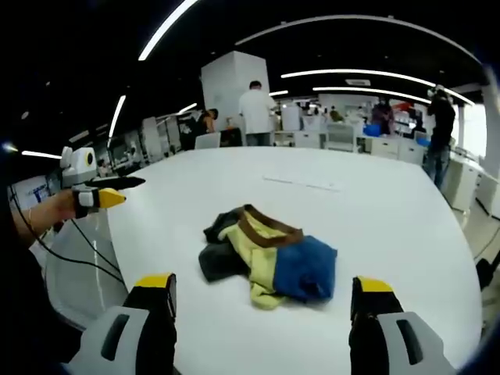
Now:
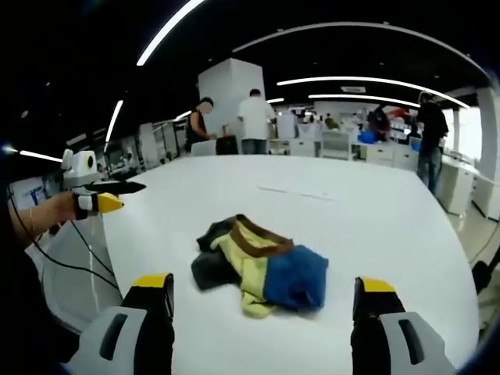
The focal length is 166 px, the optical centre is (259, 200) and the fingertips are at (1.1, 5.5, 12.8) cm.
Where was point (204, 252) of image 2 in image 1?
[211, 244]
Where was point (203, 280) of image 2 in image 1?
[211, 271]
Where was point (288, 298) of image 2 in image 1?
[298, 289]
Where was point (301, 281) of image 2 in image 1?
[311, 273]
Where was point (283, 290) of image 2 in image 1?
[293, 281]
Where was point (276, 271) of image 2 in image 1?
[285, 262]
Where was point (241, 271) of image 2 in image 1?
[250, 262]
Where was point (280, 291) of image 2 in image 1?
[290, 282]
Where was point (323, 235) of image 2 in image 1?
[331, 226]
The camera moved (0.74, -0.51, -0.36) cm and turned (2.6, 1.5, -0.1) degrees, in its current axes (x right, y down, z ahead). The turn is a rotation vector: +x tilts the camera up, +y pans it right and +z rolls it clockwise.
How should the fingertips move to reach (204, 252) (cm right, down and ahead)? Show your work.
In image 1: (211, 244)
Lens distortion: small
Without the rotation = (211, 244) rotated by (-2.6, -1.5, 0.1) degrees = (205, 252)
Disparity in x = 205 - 204 = 1 px, too small to triangulate
Estimated depth: about 31.3 cm
Right of the camera: about -11.3 cm
Down from the camera: about 10.7 cm
Offset = (right, down, depth) - fingertips = (-11.3, 10.7, 31.3) - (1.1, 5.5, 12.8) = (-12.4, 5.2, 18.5) cm
Between the fingers? no
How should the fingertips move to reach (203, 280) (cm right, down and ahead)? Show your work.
In image 1: (211, 271)
Lens distortion: too large to triangulate
Estimated depth: about 24.6 cm
Right of the camera: about -9.5 cm
Down from the camera: about 13.5 cm
Offset = (right, down, depth) - fingertips = (-9.5, 13.5, 24.6) - (1.1, 5.5, 12.8) = (-10.6, 8.0, 11.8) cm
Between the fingers? no
